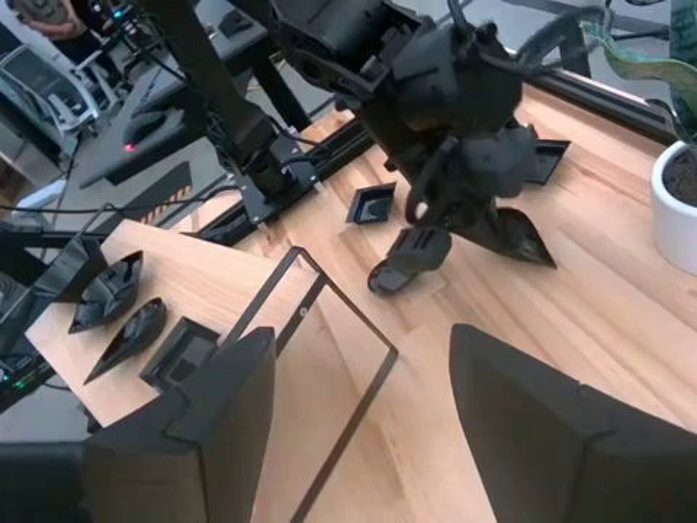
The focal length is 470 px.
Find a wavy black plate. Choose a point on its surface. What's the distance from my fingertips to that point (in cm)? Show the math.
Where the fingertips would meet: pixel (367, 345), depth ≈ 10.9 cm
Wavy black plate: pixel (111, 292), depth ≈ 49.3 cm
Ahead = object depth - fingertip depth = 49.3 - 10.9 = 38.4 cm
Right of the fingertips ≈ -23.1 cm
Down from the fingertips ≈ 1.1 cm
Straight-line distance = √(ahead² + right² + down²) = √(38.4² + (-23.1)² + 1.1²) = 44.8 cm
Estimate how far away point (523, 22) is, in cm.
229.1
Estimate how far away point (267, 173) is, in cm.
70.1
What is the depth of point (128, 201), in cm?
312.1
